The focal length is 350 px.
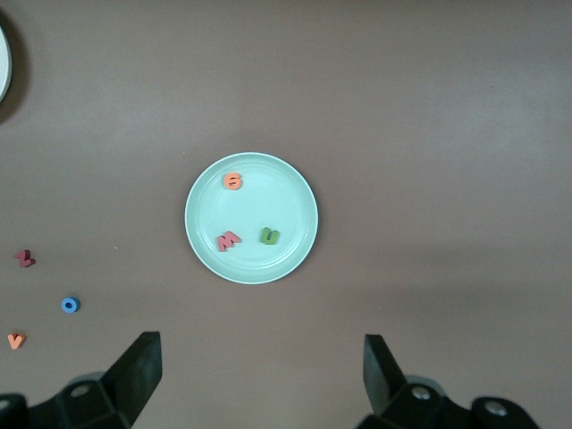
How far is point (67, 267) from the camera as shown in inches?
21.93

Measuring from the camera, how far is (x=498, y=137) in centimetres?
51.6

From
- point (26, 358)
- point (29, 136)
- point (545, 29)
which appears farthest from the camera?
point (26, 358)

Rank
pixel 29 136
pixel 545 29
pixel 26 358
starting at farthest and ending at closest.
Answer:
pixel 26 358, pixel 29 136, pixel 545 29

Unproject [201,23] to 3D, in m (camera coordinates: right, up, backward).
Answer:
(-0.127, 0.283, -0.504)

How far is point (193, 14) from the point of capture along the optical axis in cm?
50.3

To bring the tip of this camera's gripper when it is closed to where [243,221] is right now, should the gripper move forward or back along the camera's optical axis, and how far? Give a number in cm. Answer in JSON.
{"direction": "forward", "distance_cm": 37.0}

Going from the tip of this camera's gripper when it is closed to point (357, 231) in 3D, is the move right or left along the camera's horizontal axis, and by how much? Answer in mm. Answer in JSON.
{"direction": "right", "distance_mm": 118}

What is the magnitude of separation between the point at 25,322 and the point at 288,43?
0.618 metres

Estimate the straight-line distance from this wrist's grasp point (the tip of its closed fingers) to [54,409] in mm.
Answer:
86

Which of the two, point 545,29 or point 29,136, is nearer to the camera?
point 545,29

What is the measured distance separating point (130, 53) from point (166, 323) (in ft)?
1.396

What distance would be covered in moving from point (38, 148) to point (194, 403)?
19.06 inches

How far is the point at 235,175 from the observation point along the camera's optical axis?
521mm

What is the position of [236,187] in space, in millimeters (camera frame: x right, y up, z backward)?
(-78, 43, -525)

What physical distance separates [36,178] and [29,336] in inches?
10.48

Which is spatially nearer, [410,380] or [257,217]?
[257,217]

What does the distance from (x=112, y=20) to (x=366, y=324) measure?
60.8 centimetres

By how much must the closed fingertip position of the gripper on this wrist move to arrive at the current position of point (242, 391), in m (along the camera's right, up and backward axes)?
(-0.066, -0.235, -0.414)

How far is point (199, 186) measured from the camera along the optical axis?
51.2cm

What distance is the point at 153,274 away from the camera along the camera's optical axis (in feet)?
1.822

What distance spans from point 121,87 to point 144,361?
1.644 ft

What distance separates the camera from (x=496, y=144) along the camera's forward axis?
517 millimetres

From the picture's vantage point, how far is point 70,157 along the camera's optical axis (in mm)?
534

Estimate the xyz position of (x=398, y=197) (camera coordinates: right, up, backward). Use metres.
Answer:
(0.169, 0.028, -0.531)

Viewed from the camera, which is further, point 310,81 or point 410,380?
point 410,380

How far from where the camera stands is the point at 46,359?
1.899 feet
